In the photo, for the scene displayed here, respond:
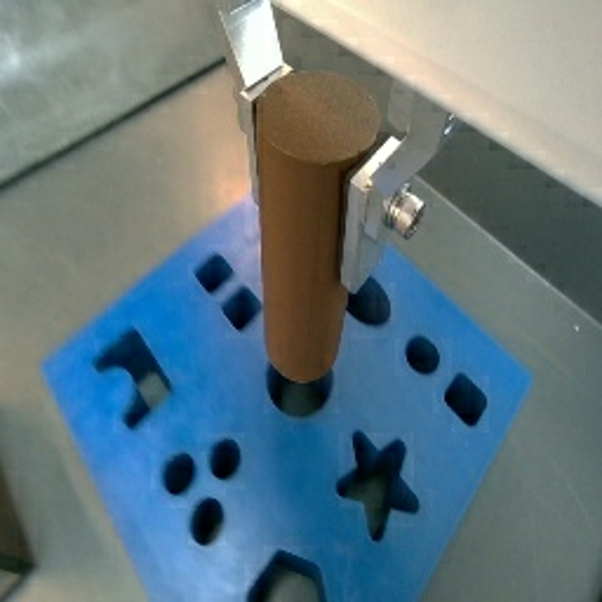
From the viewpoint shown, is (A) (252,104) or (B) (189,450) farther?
(B) (189,450)

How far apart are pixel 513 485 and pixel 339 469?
13.9 centimetres

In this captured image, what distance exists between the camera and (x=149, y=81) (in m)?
0.450

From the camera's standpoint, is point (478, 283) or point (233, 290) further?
point (478, 283)

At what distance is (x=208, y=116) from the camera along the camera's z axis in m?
0.445

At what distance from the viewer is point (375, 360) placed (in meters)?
0.243

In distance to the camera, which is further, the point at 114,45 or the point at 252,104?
the point at 114,45

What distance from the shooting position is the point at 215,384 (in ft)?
0.766

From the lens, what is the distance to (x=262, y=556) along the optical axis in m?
0.191

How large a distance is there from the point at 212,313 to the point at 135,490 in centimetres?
9.6

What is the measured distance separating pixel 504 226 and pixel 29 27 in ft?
1.671

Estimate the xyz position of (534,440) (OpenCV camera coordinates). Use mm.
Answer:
(180, 79, 271)

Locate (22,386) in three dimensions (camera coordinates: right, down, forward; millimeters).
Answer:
(-213, 51, 285)

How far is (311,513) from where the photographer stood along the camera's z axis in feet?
0.657

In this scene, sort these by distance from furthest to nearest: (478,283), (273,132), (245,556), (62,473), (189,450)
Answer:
(478,283) > (62,473) > (189,450) > (245,556) > (273,132)

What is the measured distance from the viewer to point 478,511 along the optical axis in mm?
249

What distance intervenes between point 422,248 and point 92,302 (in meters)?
0.306

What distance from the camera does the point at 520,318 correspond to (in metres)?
0.320

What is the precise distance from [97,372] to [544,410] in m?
0.326

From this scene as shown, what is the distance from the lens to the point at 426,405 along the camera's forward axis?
0.229 metres

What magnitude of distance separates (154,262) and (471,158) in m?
0.312

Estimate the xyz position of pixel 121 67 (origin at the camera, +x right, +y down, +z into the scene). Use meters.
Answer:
(-0.206, -0.208, 0.432)

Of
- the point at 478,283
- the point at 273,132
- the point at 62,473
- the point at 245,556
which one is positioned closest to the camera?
the point at 273,132
